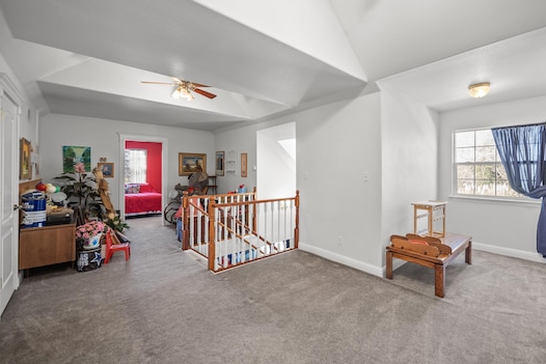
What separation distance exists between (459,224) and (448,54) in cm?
322

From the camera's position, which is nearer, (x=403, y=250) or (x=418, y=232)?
(x=403, y=250)

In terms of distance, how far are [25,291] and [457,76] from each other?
18.1 ft

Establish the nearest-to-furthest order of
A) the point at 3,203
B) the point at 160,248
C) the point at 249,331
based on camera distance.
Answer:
the point at 249,331 → the point at 3,203 → the point at 160,248

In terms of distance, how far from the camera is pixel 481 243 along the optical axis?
4.01 m

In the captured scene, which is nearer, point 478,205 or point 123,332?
point 123,332

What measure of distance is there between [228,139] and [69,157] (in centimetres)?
344

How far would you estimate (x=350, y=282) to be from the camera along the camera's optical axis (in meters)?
3.06

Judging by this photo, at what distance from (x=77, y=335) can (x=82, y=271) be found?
1696 millimetres

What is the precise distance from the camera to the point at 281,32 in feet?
7.05

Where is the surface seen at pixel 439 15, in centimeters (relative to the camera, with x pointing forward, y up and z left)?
(208, 149, -150)

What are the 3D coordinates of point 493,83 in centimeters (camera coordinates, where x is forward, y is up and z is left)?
(296, 126, -283)

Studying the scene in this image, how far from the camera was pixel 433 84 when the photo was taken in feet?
10.2

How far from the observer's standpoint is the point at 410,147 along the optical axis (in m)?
3.66

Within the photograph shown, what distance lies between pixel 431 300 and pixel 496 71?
2.64m

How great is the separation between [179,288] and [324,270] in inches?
71.4

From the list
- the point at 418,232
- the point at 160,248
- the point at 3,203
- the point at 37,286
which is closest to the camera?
the point at 3,203

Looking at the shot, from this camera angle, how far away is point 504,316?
225 cm

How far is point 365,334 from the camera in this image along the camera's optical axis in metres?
2.10

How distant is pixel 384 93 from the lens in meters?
3.15

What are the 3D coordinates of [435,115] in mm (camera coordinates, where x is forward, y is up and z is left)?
(4289, 1205, -2950)

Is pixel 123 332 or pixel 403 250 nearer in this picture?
pixel 123 332

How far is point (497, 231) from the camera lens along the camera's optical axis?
3.83 metres
